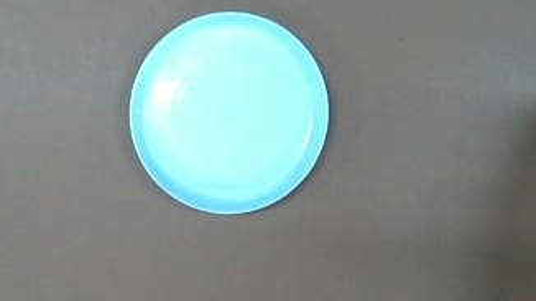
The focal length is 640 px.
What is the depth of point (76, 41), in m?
0.610
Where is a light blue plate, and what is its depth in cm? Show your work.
Location: (227, 94)
Opposite edges: (229, 13), (229, 213)
Span in pixels = 213 − 13 = 200 px
Physical span ≈ 18.4 cm
Distance = focal length × physical span ÷ span in pixels = 640 × 18.4 ÷ 200 = 58.9 cm
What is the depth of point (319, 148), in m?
0.597
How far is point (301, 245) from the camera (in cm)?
62.8
